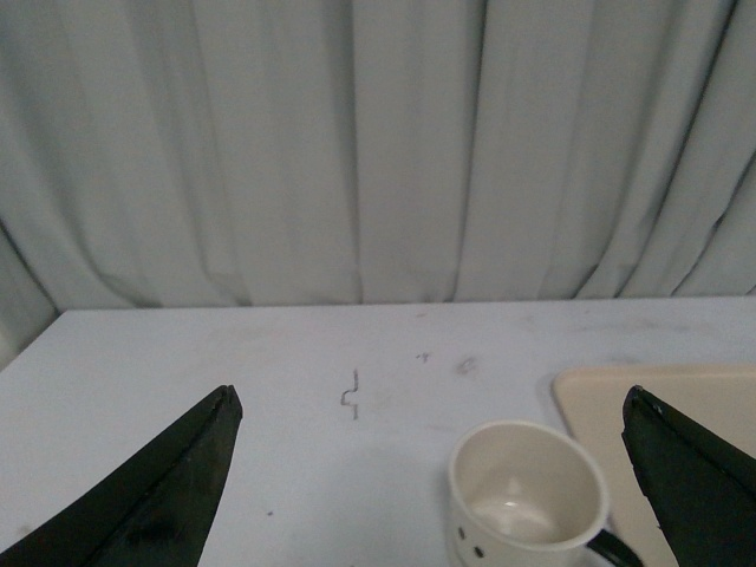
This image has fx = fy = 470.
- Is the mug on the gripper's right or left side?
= right
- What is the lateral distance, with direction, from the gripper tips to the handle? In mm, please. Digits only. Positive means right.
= 126
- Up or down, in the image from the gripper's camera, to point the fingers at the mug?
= down
